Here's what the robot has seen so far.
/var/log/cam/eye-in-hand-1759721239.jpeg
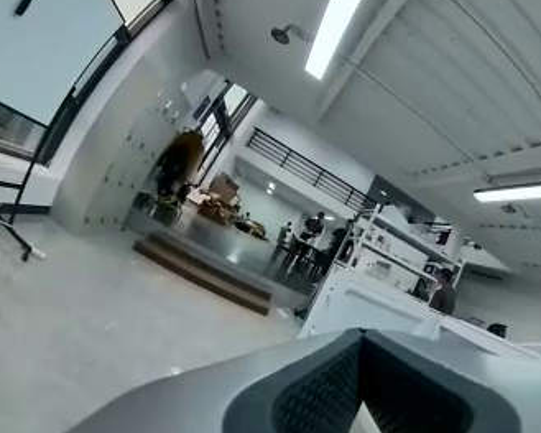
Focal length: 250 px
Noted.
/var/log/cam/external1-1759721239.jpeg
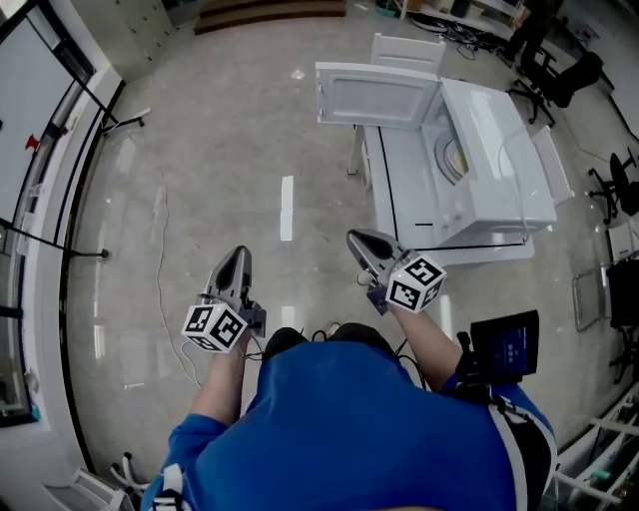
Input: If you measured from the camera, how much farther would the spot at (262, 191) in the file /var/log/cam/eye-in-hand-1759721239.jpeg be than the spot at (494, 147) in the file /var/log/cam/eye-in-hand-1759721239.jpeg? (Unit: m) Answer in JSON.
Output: {"value_m": 3.8}
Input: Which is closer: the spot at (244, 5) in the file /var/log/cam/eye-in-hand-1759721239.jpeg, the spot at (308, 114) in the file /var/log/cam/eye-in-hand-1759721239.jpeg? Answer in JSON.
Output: {"value": "spot at (244, 5) in the file /var/log/cam/eye-in-hand-1759721239.jpeg"}
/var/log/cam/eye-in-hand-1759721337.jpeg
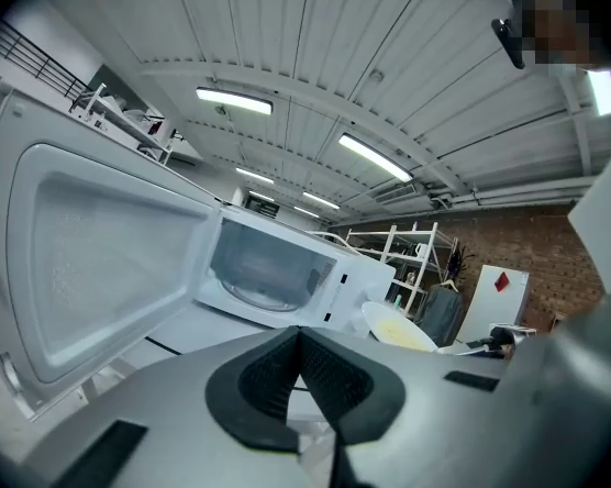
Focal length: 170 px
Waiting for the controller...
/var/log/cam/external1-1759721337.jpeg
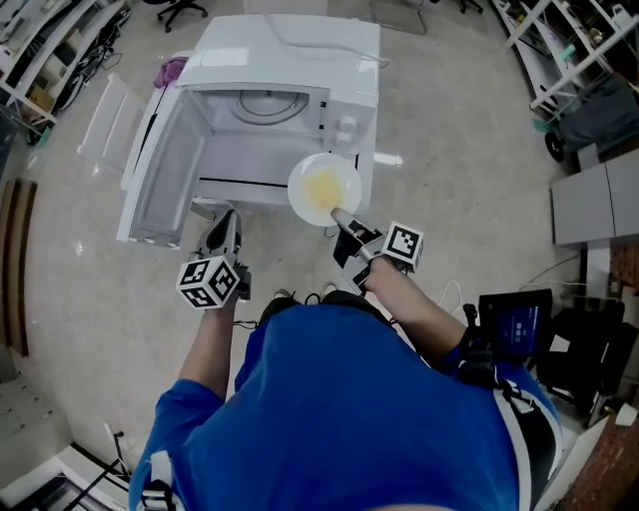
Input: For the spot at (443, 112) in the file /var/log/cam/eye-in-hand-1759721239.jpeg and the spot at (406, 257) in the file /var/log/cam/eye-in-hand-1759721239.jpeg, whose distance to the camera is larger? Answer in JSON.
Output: {"value": "spot at (406, 257) in the file /var/log/cam/eye-in-hand-1759721239.jpeg"}
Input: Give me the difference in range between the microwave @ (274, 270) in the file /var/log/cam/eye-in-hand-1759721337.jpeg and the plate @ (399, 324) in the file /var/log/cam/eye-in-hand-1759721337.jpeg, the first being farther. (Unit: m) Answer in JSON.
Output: {"value_m": 0.4}
